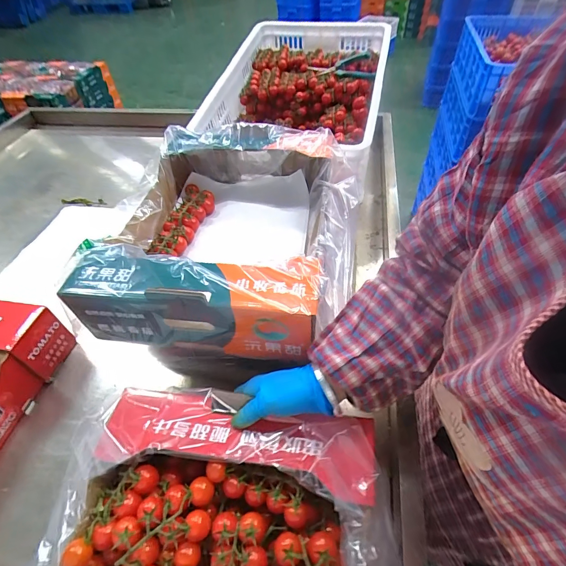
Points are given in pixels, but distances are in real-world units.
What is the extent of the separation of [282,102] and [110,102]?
6.182 feet

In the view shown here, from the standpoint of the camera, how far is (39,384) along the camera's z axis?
20.45 inches

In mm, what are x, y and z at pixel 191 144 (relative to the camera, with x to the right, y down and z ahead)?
(-158, -238, 581)

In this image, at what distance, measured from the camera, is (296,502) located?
333 mm

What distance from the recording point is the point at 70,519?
0.338 m

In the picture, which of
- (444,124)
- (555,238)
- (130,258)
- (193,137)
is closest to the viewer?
(555,238)

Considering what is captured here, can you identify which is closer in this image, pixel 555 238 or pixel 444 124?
pixel 555 238

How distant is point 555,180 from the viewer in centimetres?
17.0

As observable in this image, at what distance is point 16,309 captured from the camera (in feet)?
1.681

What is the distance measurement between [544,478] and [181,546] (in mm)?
315

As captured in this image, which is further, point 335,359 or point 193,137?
point 193,137

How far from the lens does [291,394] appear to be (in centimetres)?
33.2

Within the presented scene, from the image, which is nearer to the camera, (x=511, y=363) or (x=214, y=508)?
(x=511, y=363)

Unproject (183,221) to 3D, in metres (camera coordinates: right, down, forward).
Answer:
(-0.163, -0.101, 0.554)

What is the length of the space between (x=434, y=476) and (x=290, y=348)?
32.6 cm

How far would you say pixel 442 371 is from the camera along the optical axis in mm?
268

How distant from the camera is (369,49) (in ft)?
3.079

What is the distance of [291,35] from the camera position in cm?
101.3

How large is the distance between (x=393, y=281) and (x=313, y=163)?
0.939 feet

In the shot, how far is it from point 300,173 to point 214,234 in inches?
7.41

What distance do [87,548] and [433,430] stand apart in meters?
0.454

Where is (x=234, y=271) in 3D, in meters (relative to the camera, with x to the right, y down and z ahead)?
(-0.056, -0.013, 0.385)

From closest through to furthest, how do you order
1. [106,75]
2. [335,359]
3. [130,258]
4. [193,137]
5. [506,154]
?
[506,154] → [335,359] → [130,258] → [193,137] → [106,75]
